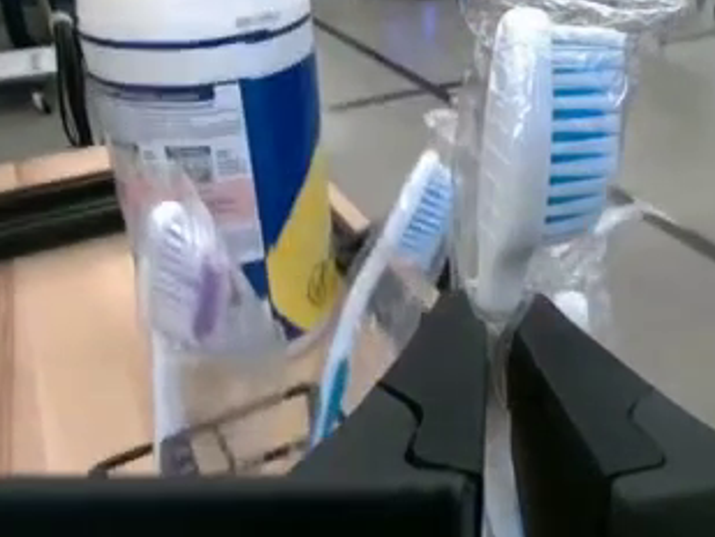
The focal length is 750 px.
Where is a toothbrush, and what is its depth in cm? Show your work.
Position in the image: (556, 72)
Edges: (479, 159), (613, 171)
Apparent span = sqrt((613 - 479)^2 + (171 - 159)^2) = 135 px
Actual span ≈ 1.6 cm
Depth = focal length * actual span / apparent span = 750 * 1.6 / 135 = 8.9 cm
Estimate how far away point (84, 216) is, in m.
0.54
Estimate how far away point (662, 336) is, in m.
1.79
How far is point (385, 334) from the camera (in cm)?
21.2
